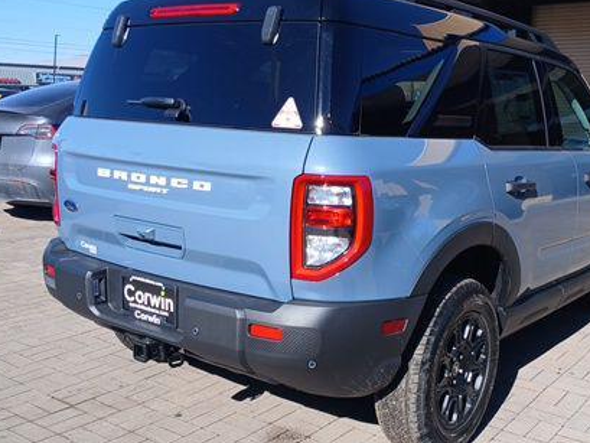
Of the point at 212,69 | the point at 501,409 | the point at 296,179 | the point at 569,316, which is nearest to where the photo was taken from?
the point at 296,179

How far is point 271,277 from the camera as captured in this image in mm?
2936

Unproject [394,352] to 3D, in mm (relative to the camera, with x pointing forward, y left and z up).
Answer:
(3035, -412, -543)

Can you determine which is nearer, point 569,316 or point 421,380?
point 421,380

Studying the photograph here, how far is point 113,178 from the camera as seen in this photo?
3549 mm

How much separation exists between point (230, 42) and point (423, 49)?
857mm

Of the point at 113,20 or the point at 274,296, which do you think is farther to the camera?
the point at 113,20

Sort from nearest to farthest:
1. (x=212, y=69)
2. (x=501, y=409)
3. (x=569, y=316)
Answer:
(x=212, y=69) < (x=501, y=409) < (x=569, y=316)

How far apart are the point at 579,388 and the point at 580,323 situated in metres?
1.49

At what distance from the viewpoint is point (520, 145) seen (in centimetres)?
394

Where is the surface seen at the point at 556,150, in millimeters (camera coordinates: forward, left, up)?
(4305, -1537, 418)

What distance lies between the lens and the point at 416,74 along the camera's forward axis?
10.7ft

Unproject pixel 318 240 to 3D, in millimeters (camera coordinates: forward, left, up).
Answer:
(2843, -89, -72)

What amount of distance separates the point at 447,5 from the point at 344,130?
1.46 metres

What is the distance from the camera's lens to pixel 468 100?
355cm

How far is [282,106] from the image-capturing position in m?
3.04

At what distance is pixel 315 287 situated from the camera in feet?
9.38

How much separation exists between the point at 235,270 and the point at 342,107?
0.78 metres

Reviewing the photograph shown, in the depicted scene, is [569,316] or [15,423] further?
[569,316]

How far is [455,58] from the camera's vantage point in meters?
3.52

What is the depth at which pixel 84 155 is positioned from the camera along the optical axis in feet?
12.1

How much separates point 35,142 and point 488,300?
639 centimetres

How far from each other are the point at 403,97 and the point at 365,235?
0.70 m
